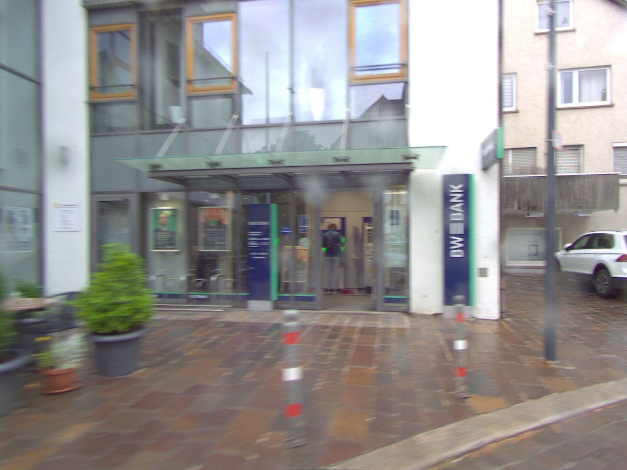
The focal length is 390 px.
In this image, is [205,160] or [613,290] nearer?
[205,160]

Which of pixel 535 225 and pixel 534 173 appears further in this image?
pixel 535 225

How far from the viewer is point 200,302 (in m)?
7.45

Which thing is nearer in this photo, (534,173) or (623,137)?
(534,173)

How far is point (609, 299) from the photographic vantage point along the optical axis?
848 cm

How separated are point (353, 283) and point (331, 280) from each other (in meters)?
0.64

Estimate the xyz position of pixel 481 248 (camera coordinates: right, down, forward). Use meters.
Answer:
(2.97, 0.23, 6.72)

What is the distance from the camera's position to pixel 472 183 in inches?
266

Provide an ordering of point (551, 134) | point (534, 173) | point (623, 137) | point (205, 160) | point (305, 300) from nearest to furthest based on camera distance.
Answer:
point (551, 134) < point (205, 160) < point (305, 300) < point (534, 173) < point (623, 137)

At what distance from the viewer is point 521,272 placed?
13825mm

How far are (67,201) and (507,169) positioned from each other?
12.7 meters

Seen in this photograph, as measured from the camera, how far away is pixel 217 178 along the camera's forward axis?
7689mm

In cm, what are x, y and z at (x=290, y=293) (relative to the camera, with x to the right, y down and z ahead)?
(-43, 106, 733)

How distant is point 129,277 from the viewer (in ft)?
13.5

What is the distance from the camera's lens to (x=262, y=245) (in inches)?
287

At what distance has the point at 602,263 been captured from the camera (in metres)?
9.61

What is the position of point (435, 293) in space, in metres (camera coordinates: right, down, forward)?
(2.21, 1.02, 6.88)

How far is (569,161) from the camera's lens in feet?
46.4

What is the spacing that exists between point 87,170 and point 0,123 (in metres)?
2.30

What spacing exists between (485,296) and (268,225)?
161 inches

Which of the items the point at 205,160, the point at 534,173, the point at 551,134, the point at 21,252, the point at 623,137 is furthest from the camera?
the point at 623,137

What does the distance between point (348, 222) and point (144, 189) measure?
5102 millimetres

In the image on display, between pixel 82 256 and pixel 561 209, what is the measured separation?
50.3ft
